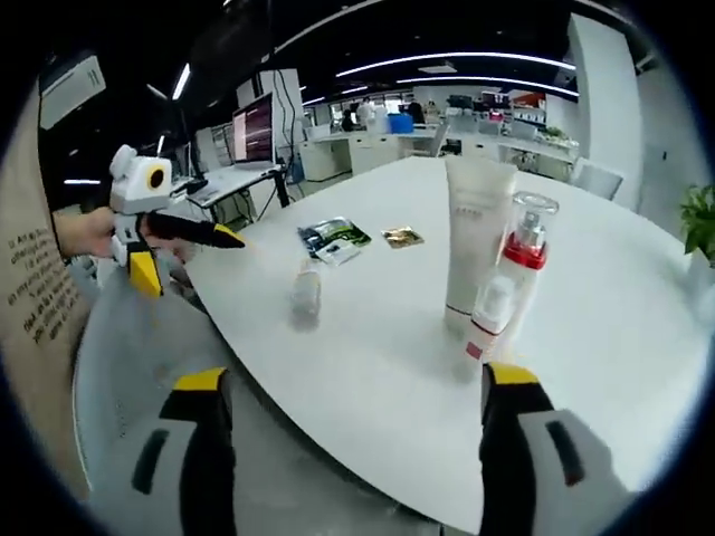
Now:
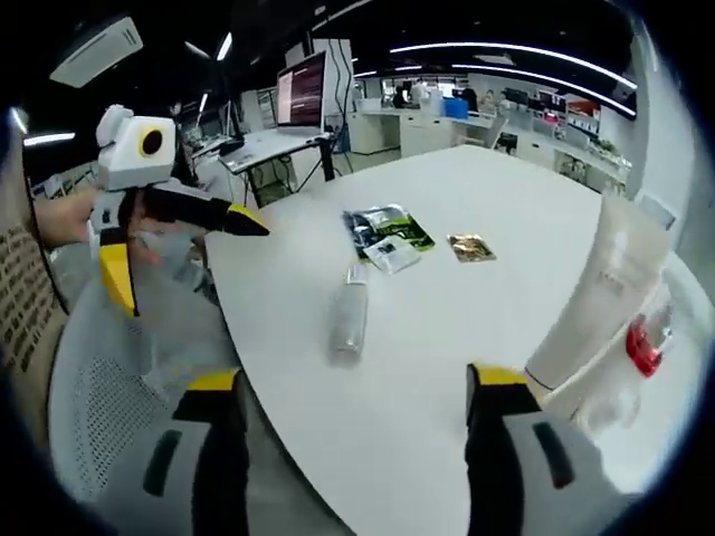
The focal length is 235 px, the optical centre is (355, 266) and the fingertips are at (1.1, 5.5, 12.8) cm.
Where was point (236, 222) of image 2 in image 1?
[220, 239]
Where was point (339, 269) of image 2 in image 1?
[296, 269]
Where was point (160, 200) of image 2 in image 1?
[161, 222]
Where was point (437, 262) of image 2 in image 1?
[373, 252]
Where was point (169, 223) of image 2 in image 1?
[167, 240]
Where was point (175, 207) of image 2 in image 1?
[174, 227]
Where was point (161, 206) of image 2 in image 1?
[162, 226]
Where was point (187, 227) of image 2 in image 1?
[181, 243]
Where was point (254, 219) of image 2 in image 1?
[233, 235]
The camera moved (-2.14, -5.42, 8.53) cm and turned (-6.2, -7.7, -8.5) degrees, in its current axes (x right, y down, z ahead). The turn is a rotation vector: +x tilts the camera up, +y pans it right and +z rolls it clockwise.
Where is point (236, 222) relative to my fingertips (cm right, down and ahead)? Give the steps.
In image 1: (220, 239)
Lens distortion: too large to triangulate
Depth by eye ≈ 20.0 cm
Right of the camera ≈ -11.4 cm
Down from the camera ≈ -4.2 cm
From the fingertips = (right, down, depth) - fingertips = (-11.4, -4.2, 20.0) - (1.1, 5.5, 12.8) = (-12.5, -9.7, 7.2) cm
Between the fingers? no
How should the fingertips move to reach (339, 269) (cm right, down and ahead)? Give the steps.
In image 1: (296, 269)
Lens distortion: small
With the camera's turn undone = (296, 269) rotated by (6.2, 7.7, 8.5) degrees = (330, 237)
Parallax in y = 237 - 269 = -32 px
Pixels from centre = 237 - 266 = -29 px
Depth = (focal length · move down - pixels from centre · move ahead) / parallax = (235 · (-5.42) - (-29) · 8.53) / (-32) = (-1273.7 - (-247.37)) / (-32) = -1026.33 / (-32) = 32.1 cm
Right of the camera = (x - centre x) · depth / focal length = (339 - 355) · 32.1 / 235 = -2.2 cm
Down from the camera = (y - centre y) · depth / focal length = (269 - 266) · 32.1 / 235 = 0.4 cm
From the fingertips = (right, down, depth) - fingertips = (-2.2, 0.4, 32.1) - (1.1, 5.5, 12.8) = (-3.3, -5.1, 19.3) cm
Between the fingers? no
